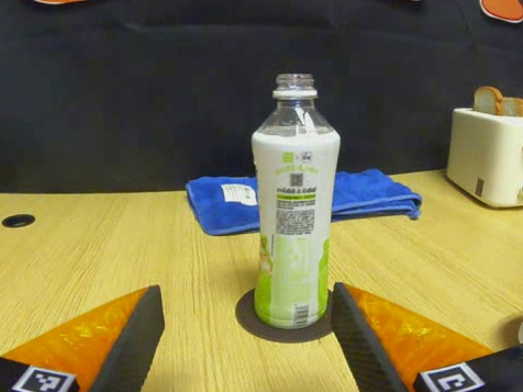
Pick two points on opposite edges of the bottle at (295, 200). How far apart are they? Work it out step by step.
True span ≈ 5.0 cm
Edge pixels: (258, 200), (332, 200)
Apparent span = 332 - 258 = 74 px
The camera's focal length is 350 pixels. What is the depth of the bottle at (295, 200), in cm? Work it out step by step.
Distance = focal length × true span / apparent span = 350 × 5.0 / 74 = 23.6 cm
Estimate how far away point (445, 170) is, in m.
0.70
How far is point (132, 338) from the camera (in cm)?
9.9
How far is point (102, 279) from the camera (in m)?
0.35
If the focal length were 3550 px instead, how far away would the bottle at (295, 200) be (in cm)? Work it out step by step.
Distance = focal length × true span / apparent span = 3550 × 5.0 / 74 = 239.9 cm
